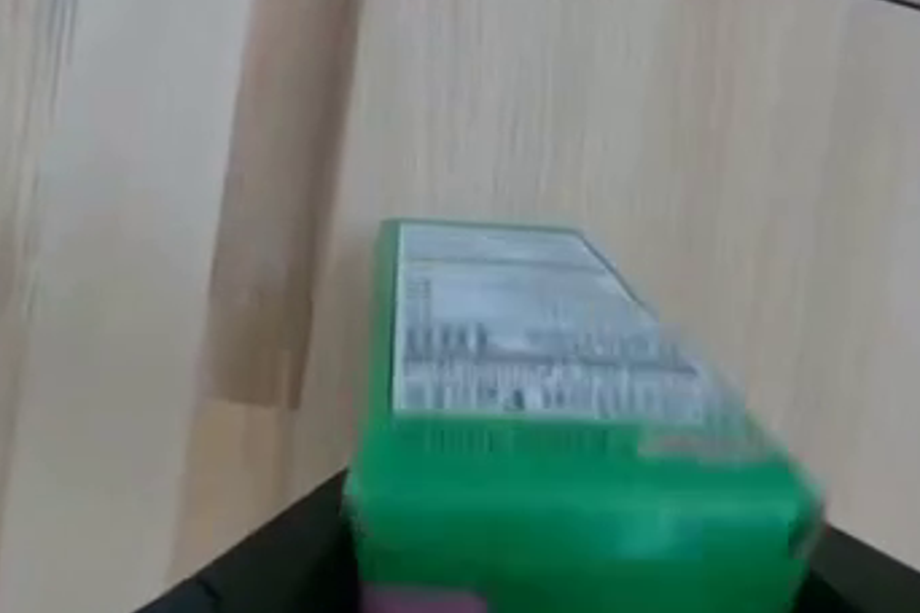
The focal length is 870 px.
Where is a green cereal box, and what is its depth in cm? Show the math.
Pixel: (566, 541)
Endpoints: (356, 529), (819, 529)
Span in pixels = 819 − 356 = 463 px
Actual span ≈ 3.8 cm
Distance from the camera = focal length × actual span ÷ span in pixels = 870 × 3.8 ÷ 463 = 7.1 cm
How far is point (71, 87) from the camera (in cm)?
22.7
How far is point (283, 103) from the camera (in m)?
0.241
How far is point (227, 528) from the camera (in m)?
0.241
